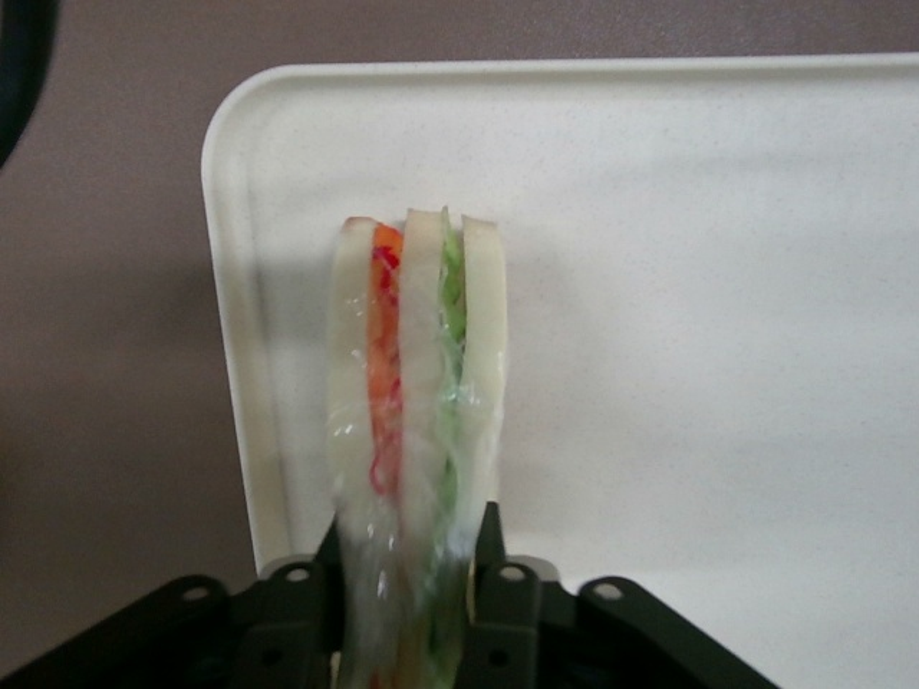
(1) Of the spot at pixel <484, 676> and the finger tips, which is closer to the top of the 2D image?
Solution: the finger tips
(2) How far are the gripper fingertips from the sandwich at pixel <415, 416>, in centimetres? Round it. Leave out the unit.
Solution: 5
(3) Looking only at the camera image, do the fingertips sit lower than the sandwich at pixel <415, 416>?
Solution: yes
